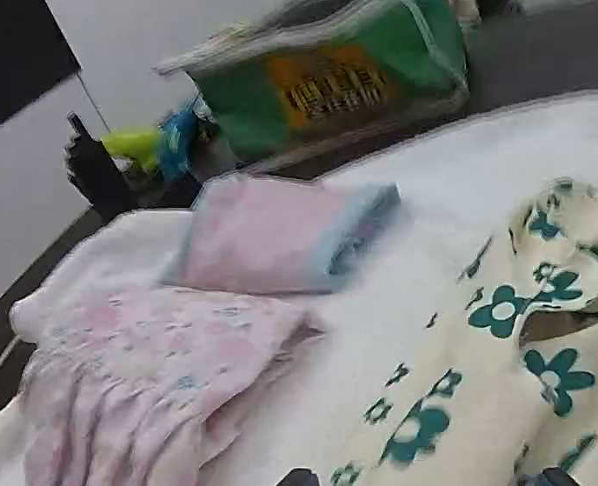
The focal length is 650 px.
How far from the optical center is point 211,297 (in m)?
0.413

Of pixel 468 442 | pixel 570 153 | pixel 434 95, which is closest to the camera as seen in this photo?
pixel 468 442

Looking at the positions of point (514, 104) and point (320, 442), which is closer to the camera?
point (320, 442)

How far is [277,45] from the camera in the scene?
0.627 meters

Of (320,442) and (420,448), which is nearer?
(420,448)

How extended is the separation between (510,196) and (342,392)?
17.9 cm

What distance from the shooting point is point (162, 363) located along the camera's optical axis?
0.352 meters

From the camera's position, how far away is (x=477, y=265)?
0.296 m

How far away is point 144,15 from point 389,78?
256.5 centimetres

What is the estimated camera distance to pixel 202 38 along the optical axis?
9.506 ft

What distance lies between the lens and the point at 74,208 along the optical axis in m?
2.425

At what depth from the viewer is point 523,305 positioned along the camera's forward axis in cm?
25.7

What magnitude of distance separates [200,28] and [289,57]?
7.923 feet

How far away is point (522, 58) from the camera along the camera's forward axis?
66.4 cm

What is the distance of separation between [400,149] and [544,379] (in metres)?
0.338

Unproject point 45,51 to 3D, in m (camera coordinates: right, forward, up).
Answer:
(-1.037, 2.407, 0.778)

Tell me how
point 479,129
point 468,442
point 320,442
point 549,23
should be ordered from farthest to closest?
point 549,23
point 479,129
point 320,442
point 468,442

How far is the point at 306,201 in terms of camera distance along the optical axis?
47.5cm

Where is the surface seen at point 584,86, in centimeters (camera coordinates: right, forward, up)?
(24.5, 52.5, 14.5)

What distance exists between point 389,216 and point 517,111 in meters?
0.151

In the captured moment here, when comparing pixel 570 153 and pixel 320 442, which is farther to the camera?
pixel 570 153

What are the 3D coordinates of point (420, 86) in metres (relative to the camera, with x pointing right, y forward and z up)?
(0.114, 0.621, 0.156)

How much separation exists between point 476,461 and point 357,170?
14.39 inches
